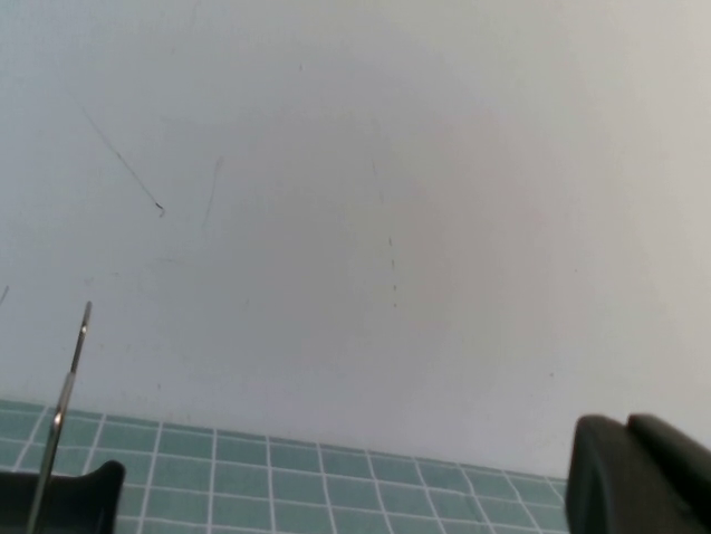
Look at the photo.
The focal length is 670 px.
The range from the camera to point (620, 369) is 70.8 cm.
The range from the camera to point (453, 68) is 58.3 cm.
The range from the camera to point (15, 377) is 59.0 cm.
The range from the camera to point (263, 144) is 57.1 cm.
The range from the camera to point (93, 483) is 48.7 cm.
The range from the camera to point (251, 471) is 58.0 cm.
